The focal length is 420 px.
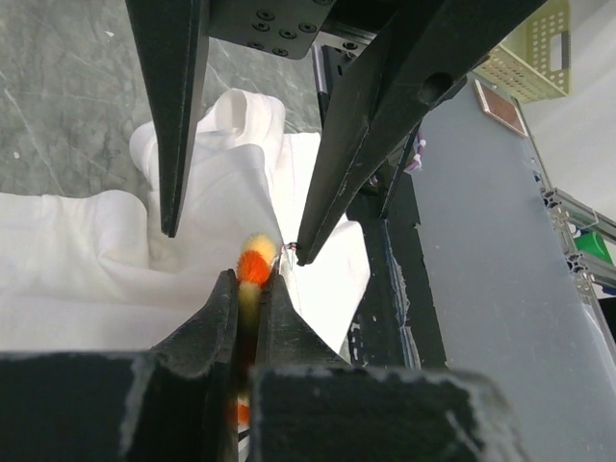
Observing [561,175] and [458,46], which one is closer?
[458,46]

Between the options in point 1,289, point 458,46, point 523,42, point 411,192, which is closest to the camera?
point 458,46

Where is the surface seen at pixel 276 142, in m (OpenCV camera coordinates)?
(-0.024, -0.066, 0.311)

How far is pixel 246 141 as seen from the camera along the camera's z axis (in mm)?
294

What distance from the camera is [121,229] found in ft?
0.797

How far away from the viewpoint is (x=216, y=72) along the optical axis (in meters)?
0.366

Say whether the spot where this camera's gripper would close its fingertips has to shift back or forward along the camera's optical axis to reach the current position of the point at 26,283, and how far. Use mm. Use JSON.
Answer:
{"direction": "forward", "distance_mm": 58}

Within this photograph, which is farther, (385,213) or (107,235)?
(385,213)

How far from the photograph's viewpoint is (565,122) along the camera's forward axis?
1.435 metres

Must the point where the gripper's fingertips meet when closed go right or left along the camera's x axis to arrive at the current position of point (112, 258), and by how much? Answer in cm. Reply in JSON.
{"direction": "left", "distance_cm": 9.7}

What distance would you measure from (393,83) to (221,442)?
0.312 ft

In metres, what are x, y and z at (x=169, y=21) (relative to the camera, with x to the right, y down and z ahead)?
(-0.034, -0.051, 0.099)

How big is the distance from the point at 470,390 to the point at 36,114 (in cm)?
29.7

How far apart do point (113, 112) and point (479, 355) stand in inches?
16.17

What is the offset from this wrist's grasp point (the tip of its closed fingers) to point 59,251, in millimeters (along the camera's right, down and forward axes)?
(-123, -7, 76)

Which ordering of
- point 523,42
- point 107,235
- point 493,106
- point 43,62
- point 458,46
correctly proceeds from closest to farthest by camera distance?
point 458,46 < point 107,235 < point 43,62 < point 493,106 < point 523,42

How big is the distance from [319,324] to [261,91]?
0.225m

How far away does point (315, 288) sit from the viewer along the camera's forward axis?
1.089 ft

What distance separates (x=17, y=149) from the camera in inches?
9.21

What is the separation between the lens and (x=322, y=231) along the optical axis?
0.150 metres

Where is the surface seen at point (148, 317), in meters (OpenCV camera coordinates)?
(-0.088, 0.047, 0.222)

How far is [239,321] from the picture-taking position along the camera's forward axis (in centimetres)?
9.6

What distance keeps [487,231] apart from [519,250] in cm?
7.6

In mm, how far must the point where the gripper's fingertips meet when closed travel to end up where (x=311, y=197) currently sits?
38

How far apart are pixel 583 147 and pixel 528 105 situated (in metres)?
0.819

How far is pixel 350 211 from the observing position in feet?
1.324

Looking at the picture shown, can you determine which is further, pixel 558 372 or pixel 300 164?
pixel 558 372
